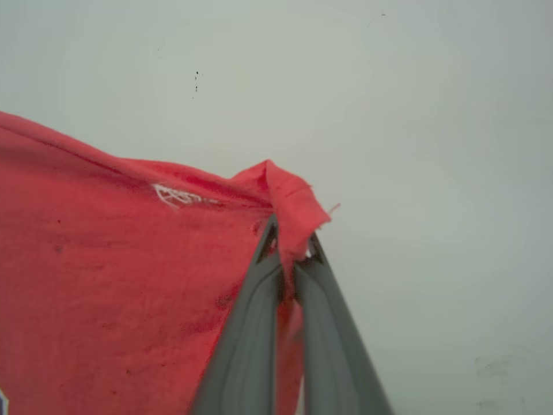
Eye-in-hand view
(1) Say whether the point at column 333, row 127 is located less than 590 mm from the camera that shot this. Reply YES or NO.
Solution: YES
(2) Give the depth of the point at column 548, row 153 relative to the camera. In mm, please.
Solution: Maybe 360 mm.
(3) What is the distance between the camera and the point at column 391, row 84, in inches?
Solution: Estimated at 15.4 in.
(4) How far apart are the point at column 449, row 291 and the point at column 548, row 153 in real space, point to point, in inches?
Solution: Estimated: 10.3 in.
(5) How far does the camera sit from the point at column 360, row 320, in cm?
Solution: Roughly 54.4 cm from the viewpoint.
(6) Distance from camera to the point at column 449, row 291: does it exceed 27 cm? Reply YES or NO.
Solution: YES
